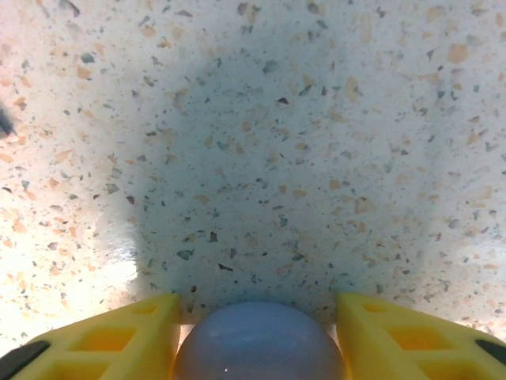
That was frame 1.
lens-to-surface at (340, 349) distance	88 mm
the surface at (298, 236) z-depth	85 mm
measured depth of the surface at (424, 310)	92 mm
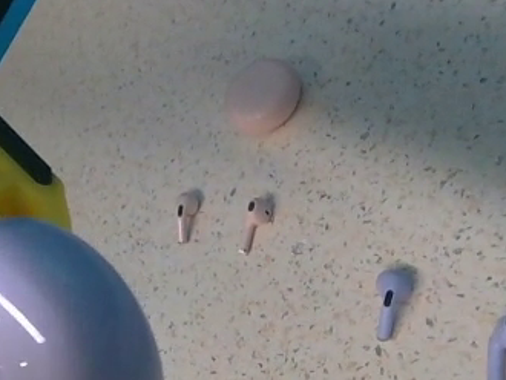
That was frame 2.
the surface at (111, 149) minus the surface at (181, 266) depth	91 mm
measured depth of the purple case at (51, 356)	82 mm
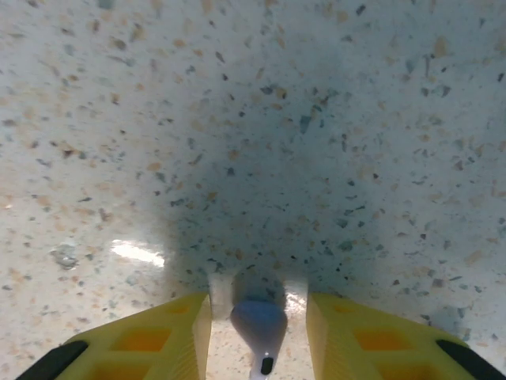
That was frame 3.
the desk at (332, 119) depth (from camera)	76 mm
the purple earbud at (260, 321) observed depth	85 mm
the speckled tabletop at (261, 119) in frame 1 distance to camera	75 mm
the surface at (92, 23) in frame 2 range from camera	554 mm
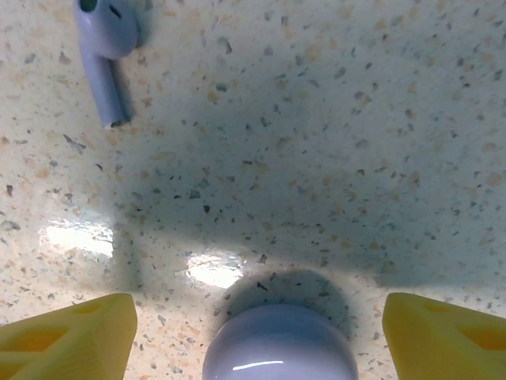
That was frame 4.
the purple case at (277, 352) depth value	90 mm
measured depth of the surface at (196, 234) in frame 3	88 mm
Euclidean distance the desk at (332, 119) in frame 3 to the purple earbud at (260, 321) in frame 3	57 mm
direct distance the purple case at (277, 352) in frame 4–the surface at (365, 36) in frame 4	91 mm
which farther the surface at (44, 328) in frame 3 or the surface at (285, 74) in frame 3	The surface at (44, 328) in frame 3
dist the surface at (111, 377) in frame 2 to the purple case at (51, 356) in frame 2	9 mm
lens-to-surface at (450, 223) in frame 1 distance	82 mm
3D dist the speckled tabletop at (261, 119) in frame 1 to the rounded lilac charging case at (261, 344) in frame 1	55 mm
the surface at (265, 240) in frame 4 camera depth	97 mm
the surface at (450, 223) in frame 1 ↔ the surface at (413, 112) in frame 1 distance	32 mm
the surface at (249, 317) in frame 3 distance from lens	85 mm
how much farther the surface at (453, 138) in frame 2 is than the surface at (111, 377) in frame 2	226 mm
